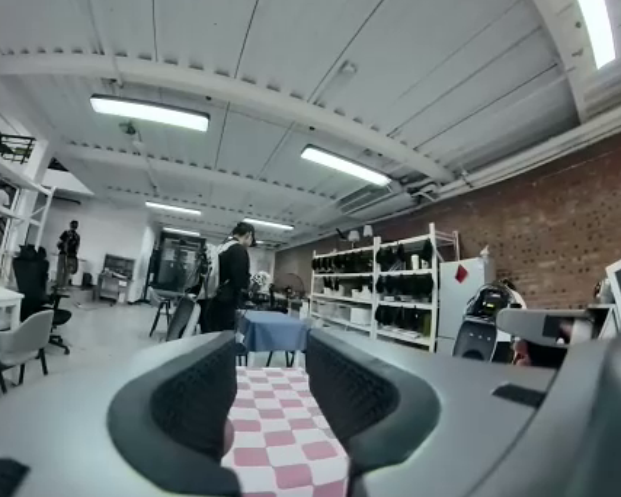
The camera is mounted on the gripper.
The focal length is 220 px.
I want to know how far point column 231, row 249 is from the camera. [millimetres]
Its depth is about 1603 mm.
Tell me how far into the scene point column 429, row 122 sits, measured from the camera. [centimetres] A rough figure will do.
Estimated at 204 cm.
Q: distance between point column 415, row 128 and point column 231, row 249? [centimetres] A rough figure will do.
It's about 229 cm.
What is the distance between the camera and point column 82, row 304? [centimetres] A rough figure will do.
Close to 312 cm.
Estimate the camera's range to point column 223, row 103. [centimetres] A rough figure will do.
Somewhere near 180 cm.
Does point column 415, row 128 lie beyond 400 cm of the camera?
No
